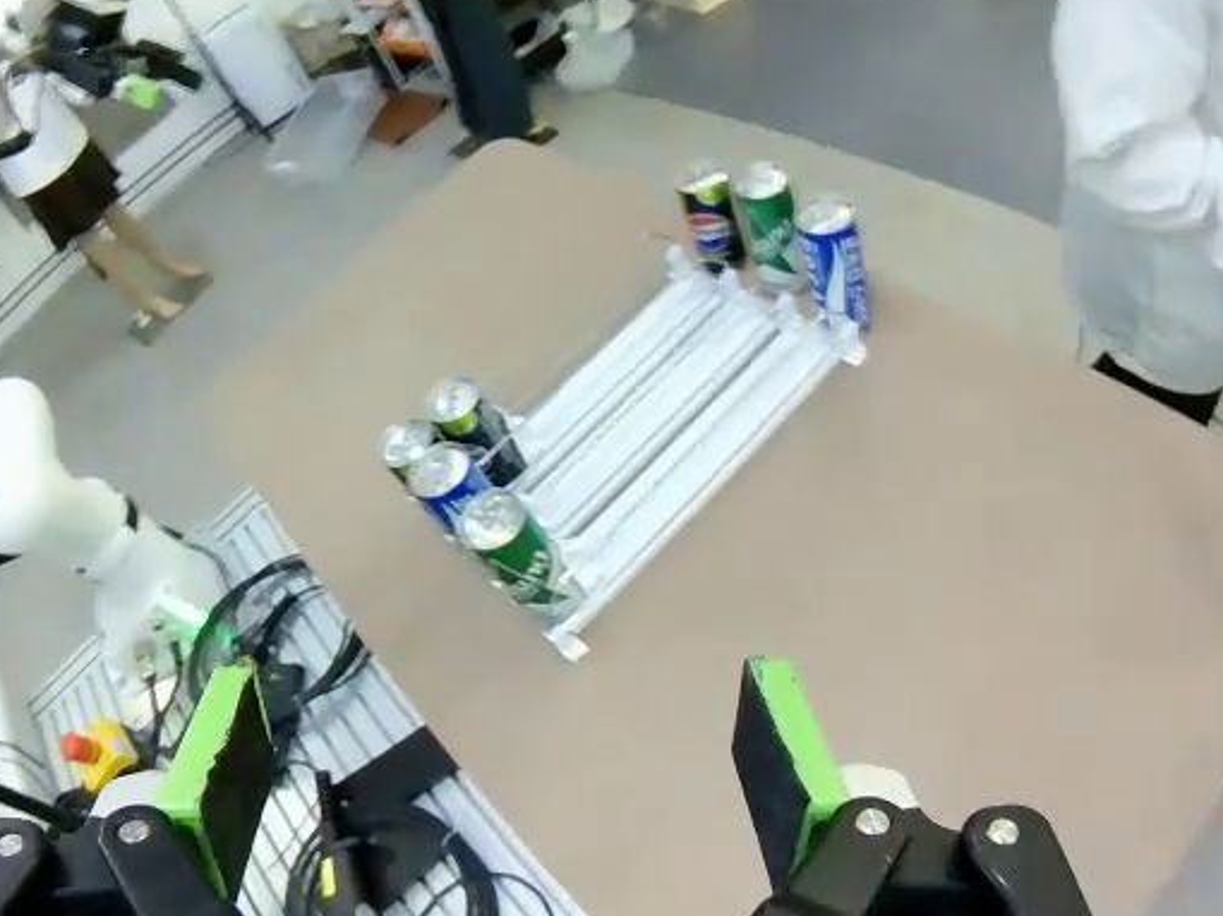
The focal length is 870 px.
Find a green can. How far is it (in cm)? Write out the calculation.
Position in the image: (497, 528)
Opposite edges: (494, 573), (540, 531)
Size in pixels = √((540 − 494)² + (573 − 531)²) = 62 px
Real size ≈ 4.6 cm
Distance from the camera = focal length × real size ÷ size in pixels = 870 × 4.6 ÷ 62 = 64.5 cm
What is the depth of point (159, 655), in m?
1.005
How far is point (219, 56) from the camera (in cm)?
375.7
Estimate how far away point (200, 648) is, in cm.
102.2
